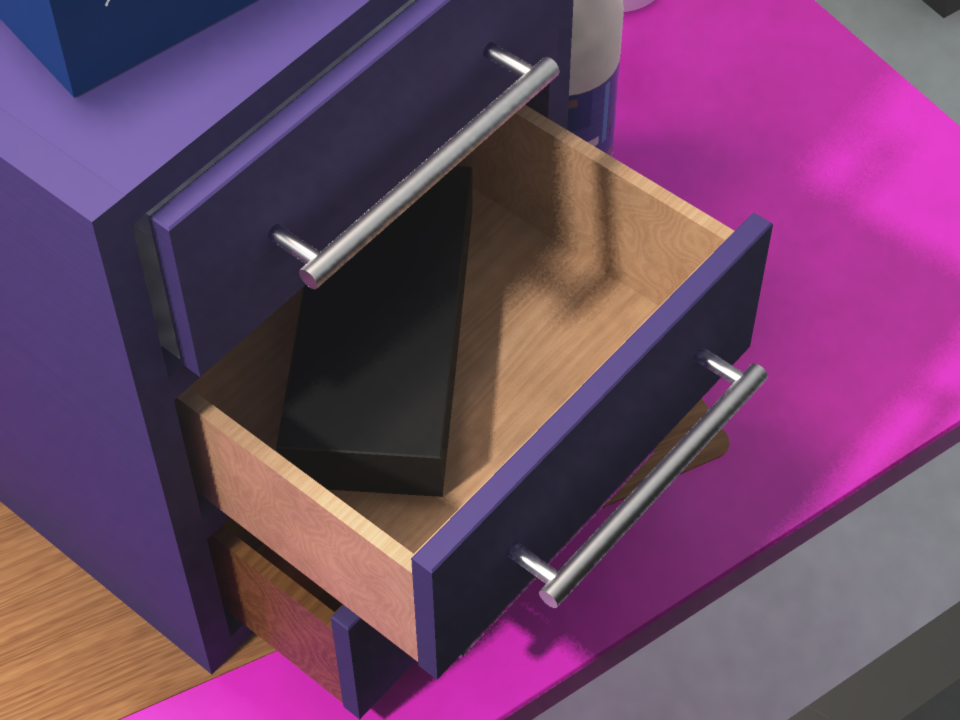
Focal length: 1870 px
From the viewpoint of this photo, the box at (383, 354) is 96 centimeters away.
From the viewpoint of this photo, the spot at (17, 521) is 112 centimeters away.
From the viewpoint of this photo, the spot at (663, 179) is 128 centimeters away.
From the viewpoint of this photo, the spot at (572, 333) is 101 centimeters away.
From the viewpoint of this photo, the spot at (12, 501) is 111 centimeters away.
